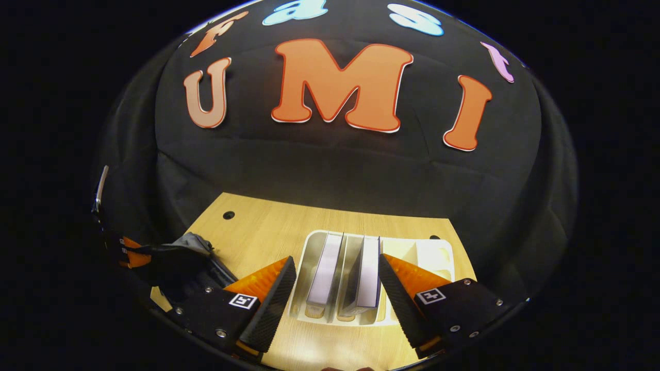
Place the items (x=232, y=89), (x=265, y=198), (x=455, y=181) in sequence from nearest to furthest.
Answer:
(x=232, y=89) < (x=455, y=181) < (x=265, y=198)

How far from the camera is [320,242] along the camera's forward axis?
1.223 ft

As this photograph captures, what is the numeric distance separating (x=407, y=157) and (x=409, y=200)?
223mm

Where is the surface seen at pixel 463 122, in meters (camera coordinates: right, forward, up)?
(0.417, 0.357, 0.243)

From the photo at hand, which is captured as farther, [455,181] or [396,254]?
[455,181]

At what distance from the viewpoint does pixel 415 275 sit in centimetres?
9.9

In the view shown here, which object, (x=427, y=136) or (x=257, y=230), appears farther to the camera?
(x=257, y=230)

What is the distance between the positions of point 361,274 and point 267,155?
0.512 metres

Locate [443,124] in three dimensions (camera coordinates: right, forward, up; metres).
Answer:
(0.338, 0.384, 0.224)

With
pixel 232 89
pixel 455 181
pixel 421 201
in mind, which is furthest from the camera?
pixel 421 201

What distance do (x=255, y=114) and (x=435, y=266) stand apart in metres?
0.683

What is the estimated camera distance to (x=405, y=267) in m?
0.114

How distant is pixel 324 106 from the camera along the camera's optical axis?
0.404 metres

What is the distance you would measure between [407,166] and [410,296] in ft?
1.679

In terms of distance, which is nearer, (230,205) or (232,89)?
(232,89)

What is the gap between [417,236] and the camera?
22.16 inches

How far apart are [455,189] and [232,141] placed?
35.27 inches

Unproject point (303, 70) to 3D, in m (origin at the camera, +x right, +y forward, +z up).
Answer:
(-0.075, 0.328, 0.360)

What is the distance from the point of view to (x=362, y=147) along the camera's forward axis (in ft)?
1.599

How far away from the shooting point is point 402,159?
1.631ft

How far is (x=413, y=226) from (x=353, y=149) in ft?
1.404

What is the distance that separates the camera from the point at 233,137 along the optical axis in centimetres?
49.6

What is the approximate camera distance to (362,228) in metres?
0.597
